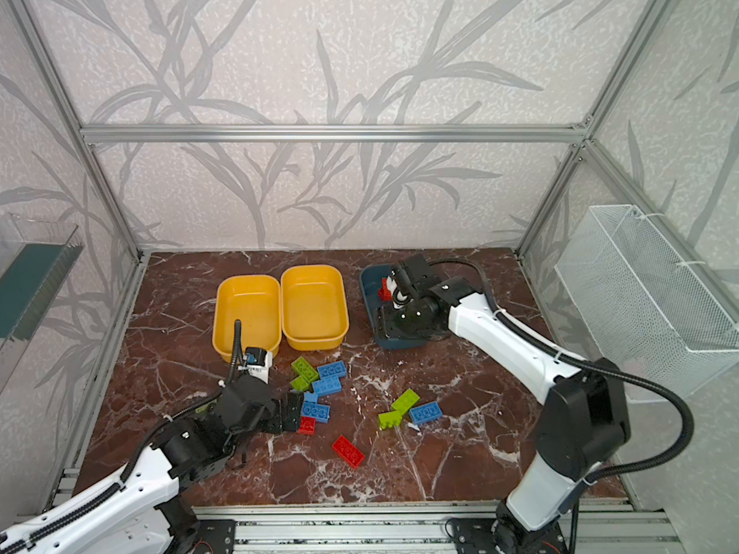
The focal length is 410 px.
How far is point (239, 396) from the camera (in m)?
0.57
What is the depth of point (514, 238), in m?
1.25
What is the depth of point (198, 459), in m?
0.53
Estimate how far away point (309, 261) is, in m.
1.21
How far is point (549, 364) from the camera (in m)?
0.49
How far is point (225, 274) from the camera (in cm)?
117.8
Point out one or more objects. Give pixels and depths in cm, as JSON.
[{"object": "blue lego", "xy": [425, 412], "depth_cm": 89.4}, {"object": "blue lego", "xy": [333, 369], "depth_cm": 95.6}, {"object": "blue lego", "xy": [325, 385], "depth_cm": 93.9}]
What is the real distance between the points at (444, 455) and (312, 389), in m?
0.31
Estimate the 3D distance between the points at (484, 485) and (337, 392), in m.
0.35
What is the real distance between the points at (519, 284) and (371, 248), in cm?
43.2
